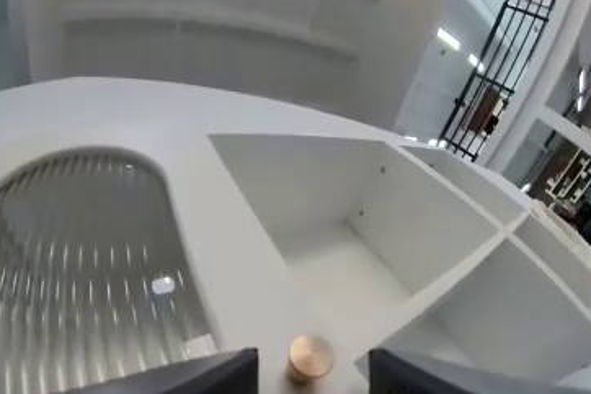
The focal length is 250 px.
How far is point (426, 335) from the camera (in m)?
0.460
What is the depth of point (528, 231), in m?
0.536
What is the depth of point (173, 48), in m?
3.043
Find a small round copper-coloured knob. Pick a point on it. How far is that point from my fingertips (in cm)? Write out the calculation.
Where the fingertips would meet: pixel (336, 342), depth: about 11.0 cm
Small round copper-coloured knob: pixel (311, 360), depth: about 10.0 cm
Ahead = object depth - fingertip depth = 10.0 - 11.0 = -1.0 cm
Right of the fingertips: about -1.2 cm
Down from the fingertips: about 0.4 cm
Straight-line distance = sqrt(ahead^2 + right^2 + down^2) = sqrt((-1.0)^2 + (-1.2)^2 + 0.4^2) = 1.6 cm
